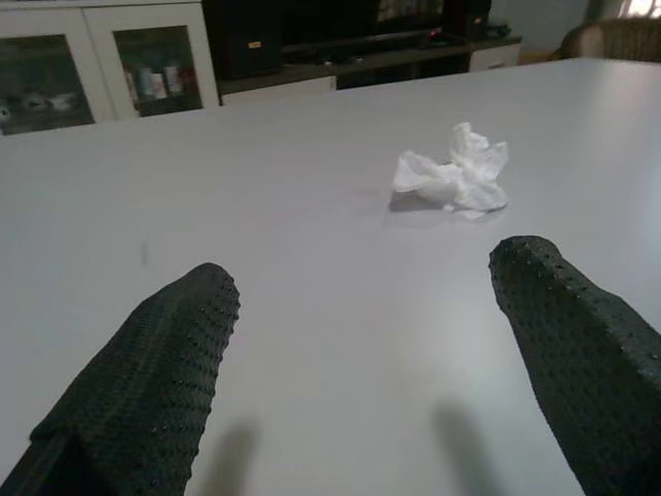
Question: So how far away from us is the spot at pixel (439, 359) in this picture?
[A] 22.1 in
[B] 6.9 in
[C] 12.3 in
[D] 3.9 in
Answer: B

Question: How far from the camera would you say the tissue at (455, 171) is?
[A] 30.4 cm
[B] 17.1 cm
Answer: A

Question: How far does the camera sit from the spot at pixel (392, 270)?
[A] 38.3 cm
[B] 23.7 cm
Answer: B

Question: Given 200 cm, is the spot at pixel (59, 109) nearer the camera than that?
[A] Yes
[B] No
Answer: A

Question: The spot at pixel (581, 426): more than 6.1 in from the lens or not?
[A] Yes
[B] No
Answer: B

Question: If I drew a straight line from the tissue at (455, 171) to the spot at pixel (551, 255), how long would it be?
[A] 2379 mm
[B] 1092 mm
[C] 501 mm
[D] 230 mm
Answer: D

